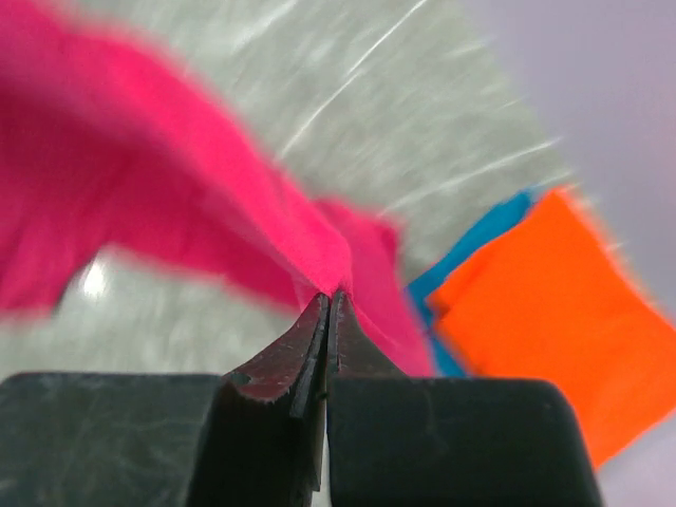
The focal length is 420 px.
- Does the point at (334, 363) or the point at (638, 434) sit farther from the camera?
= point at (638, 434)
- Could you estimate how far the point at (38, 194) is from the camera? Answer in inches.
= 15.9
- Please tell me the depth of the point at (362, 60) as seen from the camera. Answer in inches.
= 19.2
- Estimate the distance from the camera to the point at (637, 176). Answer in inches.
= 18.5
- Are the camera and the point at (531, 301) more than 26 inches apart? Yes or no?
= No
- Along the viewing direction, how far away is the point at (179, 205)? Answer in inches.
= 16.8
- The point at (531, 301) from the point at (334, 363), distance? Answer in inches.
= 15.3
